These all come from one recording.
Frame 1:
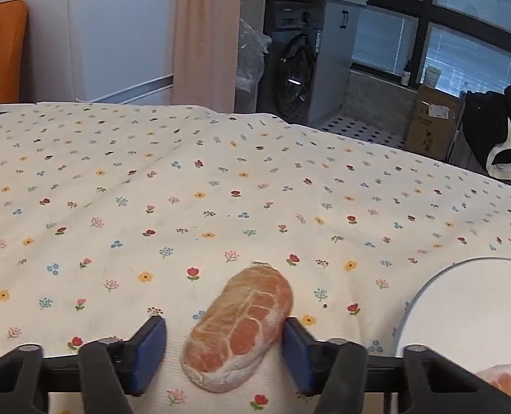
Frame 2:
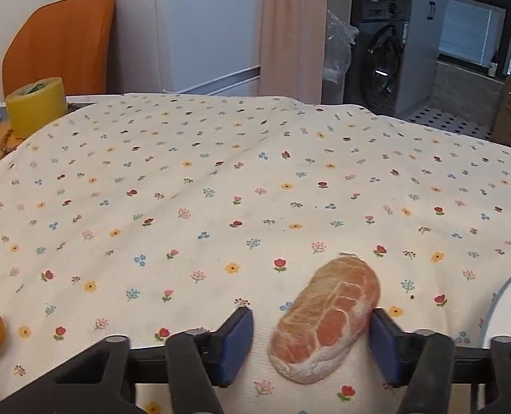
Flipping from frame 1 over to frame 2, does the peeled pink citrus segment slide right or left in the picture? right
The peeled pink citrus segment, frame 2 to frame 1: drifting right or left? left
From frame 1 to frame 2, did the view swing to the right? no
